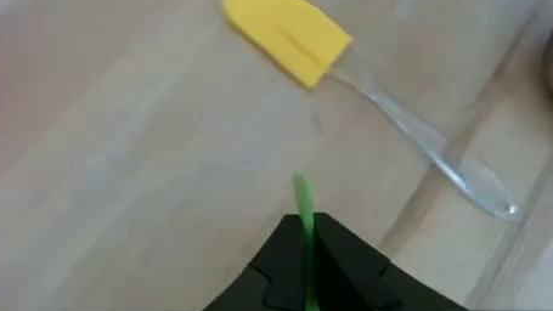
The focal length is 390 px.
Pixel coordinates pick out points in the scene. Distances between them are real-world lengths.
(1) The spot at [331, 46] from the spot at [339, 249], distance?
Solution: 12.3 cm.
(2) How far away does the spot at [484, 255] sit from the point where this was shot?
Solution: 18.4 cm.
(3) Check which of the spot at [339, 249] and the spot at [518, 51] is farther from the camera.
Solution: The spot at [518, 51].
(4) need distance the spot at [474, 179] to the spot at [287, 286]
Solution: 15.7 cm.
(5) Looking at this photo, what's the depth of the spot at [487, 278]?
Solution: 18.2 cm.
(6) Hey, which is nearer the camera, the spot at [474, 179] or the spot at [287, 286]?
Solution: The spot at [287, 286].
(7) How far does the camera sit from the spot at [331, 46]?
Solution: 18.3 cm.
